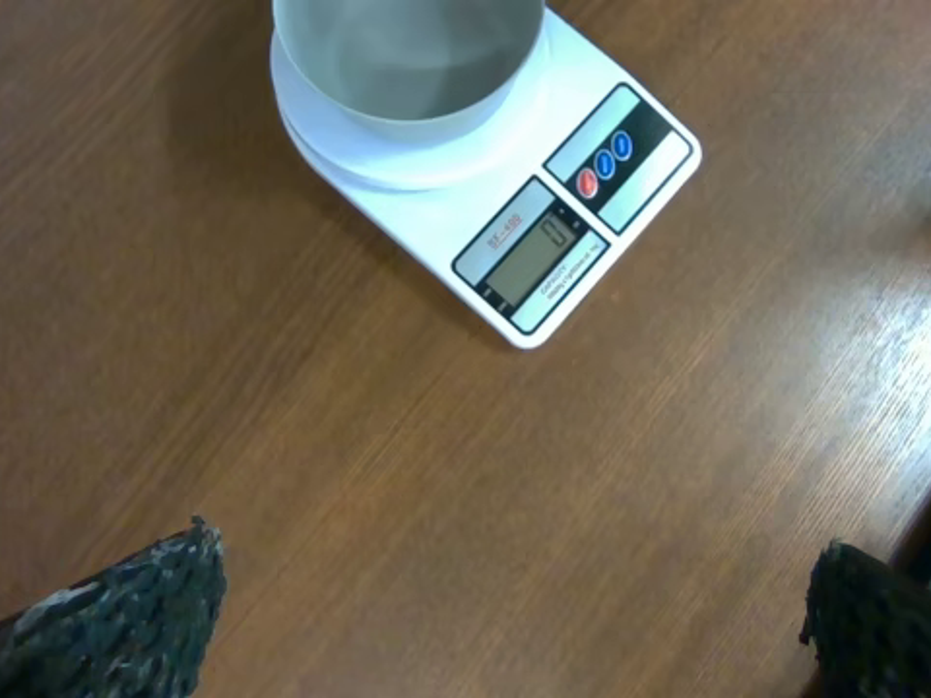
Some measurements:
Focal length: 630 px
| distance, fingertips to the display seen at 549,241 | 10.0 inches |
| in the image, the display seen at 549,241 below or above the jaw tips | above |
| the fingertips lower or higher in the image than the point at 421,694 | higher |
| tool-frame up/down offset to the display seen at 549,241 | 0.9 inches down |
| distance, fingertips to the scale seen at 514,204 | 10.2 inches |
